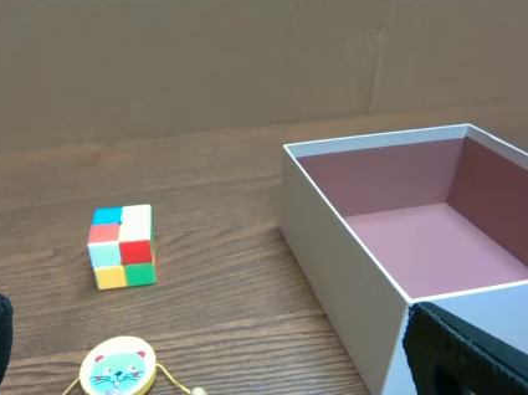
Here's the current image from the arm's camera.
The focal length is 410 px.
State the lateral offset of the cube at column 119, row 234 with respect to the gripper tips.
7.2 cm left
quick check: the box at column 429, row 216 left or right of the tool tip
right
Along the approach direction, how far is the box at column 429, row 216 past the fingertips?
about 27.9 cm
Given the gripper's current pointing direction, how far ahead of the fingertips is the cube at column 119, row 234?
about 19.7 cm
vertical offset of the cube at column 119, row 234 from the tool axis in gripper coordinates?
11.4 cm down
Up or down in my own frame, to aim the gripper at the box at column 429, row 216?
down
